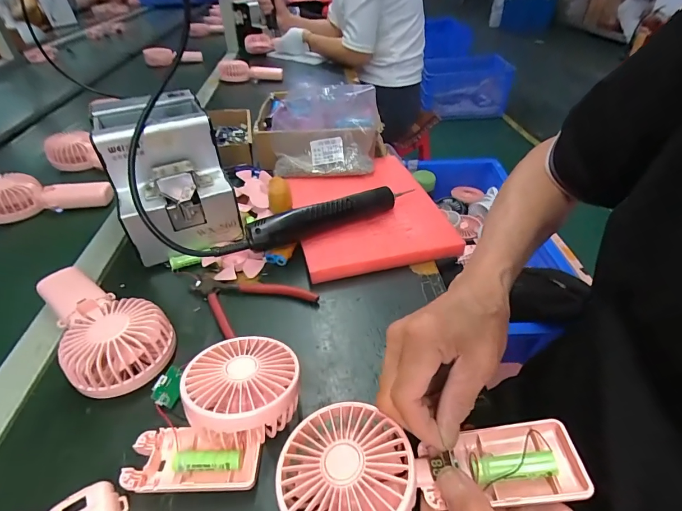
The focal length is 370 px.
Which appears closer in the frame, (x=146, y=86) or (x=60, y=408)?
(x=60, y=408)

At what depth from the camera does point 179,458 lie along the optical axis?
0.269m

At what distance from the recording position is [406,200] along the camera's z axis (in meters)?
0.509

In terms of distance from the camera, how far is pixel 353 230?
0.472 meters

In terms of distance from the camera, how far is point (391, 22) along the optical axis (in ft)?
3.297

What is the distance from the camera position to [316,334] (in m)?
0.371

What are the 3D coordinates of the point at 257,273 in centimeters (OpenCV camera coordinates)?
(-10.0, 2.1, 44.1)

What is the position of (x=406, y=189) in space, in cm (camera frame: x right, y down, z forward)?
(9.5, -9.5, 52.6)

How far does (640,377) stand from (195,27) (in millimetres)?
1761

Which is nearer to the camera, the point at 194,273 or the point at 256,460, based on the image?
the point at 256,460

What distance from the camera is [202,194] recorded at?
425 mm

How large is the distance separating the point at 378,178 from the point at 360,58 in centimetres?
66.0

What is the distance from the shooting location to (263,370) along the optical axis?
0.930 feet

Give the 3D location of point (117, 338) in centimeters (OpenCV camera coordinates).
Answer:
(-19.3, 7.2, 31.7)

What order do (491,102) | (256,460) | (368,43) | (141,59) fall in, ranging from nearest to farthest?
(256,460) < (368,43) < (141,59) < (491,102)

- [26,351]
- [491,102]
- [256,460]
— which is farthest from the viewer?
[491,102]

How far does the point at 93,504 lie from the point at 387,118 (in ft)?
3.721

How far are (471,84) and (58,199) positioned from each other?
7.306 feet

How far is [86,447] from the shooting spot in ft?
0.959

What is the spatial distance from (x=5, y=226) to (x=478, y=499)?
0.683 metres

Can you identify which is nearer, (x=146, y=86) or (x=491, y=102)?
(x=146, y=86)

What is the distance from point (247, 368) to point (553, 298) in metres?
0.498

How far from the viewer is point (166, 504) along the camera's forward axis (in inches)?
10.18
